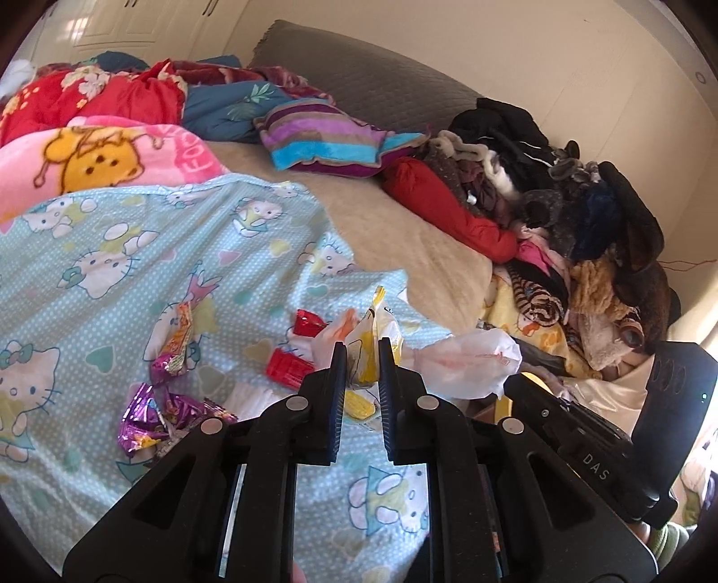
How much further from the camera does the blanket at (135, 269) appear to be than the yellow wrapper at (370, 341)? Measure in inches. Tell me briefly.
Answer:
Just about 4.3 in.
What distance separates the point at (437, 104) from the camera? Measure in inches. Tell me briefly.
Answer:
Depth: 47.6 in.
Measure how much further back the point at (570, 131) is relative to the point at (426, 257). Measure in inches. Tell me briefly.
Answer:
By about 18.3 in.
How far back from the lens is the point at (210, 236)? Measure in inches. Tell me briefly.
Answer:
About 12.2 in.
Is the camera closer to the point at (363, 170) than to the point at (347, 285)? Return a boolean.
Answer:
false
